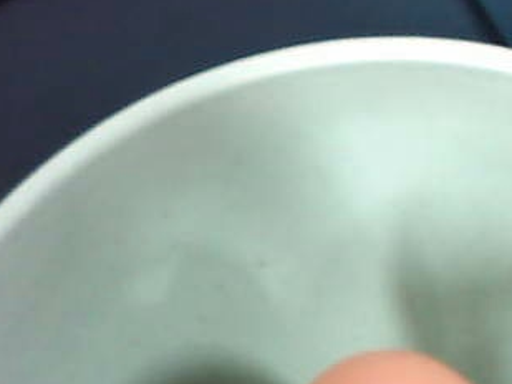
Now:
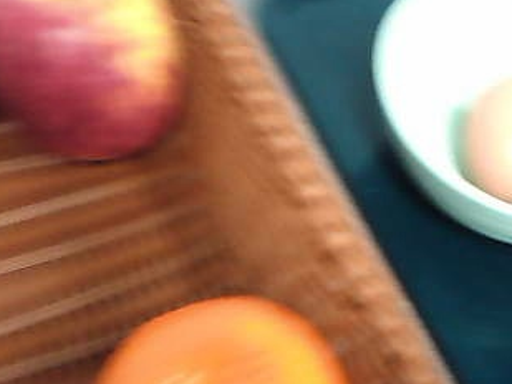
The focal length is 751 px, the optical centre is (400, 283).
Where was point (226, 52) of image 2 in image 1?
out of view
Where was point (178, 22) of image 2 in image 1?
out of view
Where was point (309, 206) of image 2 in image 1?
out of view
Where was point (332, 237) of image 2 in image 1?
out of view
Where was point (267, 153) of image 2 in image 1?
out of view
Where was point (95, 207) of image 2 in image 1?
out of view
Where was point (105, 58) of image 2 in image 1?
out of view
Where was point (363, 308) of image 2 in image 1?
out of view
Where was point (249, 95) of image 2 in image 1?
out of view
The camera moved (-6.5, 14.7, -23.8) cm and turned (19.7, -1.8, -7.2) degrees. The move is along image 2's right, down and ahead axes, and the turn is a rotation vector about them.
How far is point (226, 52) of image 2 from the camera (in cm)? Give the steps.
Same point in image 1: out of view, so can't triangulate
Estimated depth ~ 28.8 cm
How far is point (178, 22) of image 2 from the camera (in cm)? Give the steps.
Same point in image 1: out of view, so can't triangulate
Estimated depth ~ 30.1 cm
